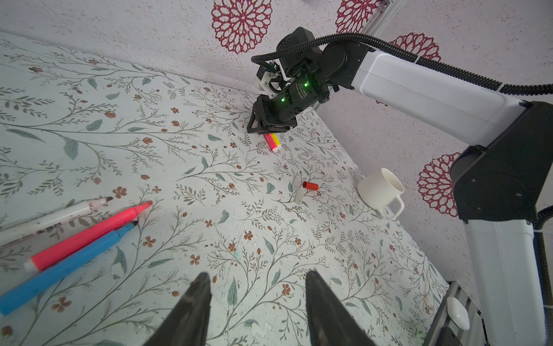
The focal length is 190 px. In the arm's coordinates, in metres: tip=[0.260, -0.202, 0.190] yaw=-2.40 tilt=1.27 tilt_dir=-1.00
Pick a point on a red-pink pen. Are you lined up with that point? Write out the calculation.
Red-pink pen: at (54, 254)
Where the gripper would land, going straight down: (178, 333)
Offset right in the picture ≈ -0.138 m
Offset up in the picture ≈ 0.052 m
Picture right, in the arm's axes = (cos(yaw), sin(yaw)) = (cos(-2.40), sin(-2.40)) = (-0.737, -0.675)
Picture up, in the arm's axes = (-sin(yaw), cos(yaw)) = (0.675, -0.737)
Move = offset right × picture right + offset up × picture up = -0.138 × (-0.737, -0.675) + 0.052 × (0.675, -0.737) = (0.137, 0.055) m
Target = tip + move = (0.260, -0.202) + (0.137, 0.055) = (0.397, -0.147) m
Distance to move = √(0.137² + 0.055²) = 0.148 m
Lined up (within 0.02 m)? 0.148 ≥ 0.02, so no
